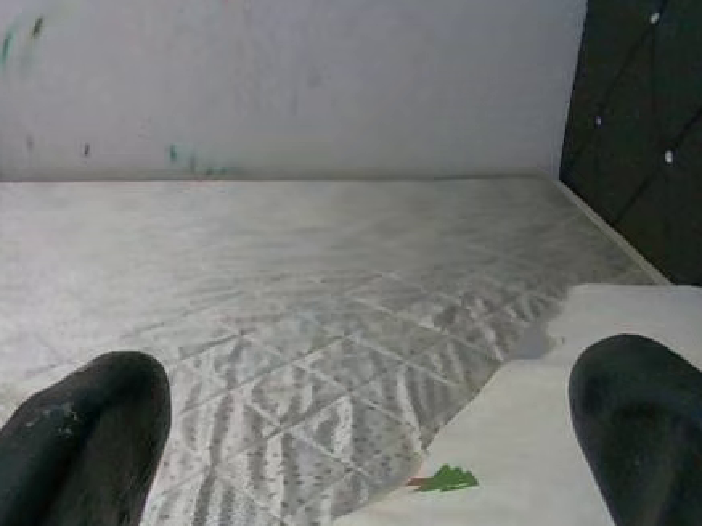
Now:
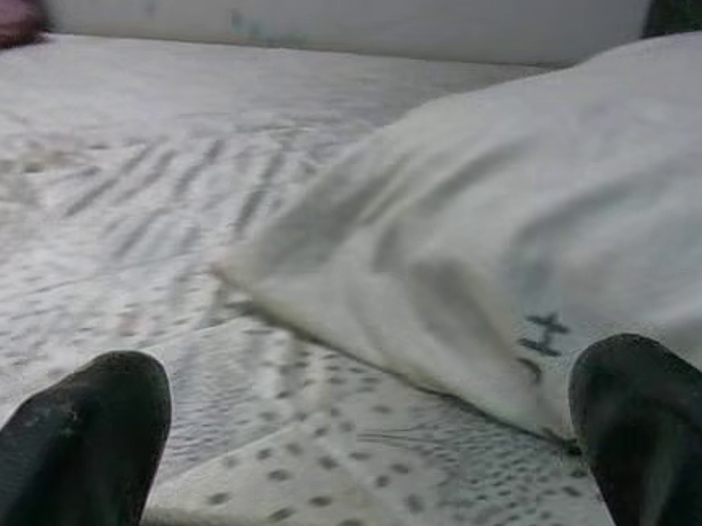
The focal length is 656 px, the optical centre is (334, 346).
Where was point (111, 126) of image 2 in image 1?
[60, 365]
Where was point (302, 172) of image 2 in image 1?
[249, 429]
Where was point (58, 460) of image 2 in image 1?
on the gripper
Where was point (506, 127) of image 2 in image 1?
out of view
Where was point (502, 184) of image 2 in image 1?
out of view
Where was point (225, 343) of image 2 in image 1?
out of view
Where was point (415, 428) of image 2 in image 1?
out of view
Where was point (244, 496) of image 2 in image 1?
out of view
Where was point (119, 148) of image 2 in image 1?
hidden
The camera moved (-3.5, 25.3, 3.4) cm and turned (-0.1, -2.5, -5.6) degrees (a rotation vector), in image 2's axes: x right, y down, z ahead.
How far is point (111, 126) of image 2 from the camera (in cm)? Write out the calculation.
Match in image 1: (60, 365)
Lens distortion: small
With the camera's turn undone = (60, 365) rotated by (0.1, 2.5, 5.6) degrees = (93, 339)
Shift in y = 339 - 126 = 213 px
Pixels from centre = 339 - 346 = -7 px
Depth = (focal length × move down - pixels from centre × move ahead) / shift = (656 × 25.3 - (-7) × 3.4) / 213 = (16596.8 - (-23.8)) / 213 = 16620.6 / 213 = 78.0 cm
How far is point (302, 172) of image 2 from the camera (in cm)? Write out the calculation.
Match in image 1: (249, 429)
Lens distortion: small
With the camera's turn undone = (249, 429) rotated by (0.1, 2.5, 5.6) degrees = (270, 420)
Shift in y = 420 - 172 = 248 px
Pixels from centre = 420 - 346 = 74 px
Depth = (focal length × move down - pixels from centre × move ahead) / shift = (656 × 25.3 - 74 × 3.4) / 248 = (16596.8 - 251.6) / 248 = 16345.2 / 248 = 65.9 cm
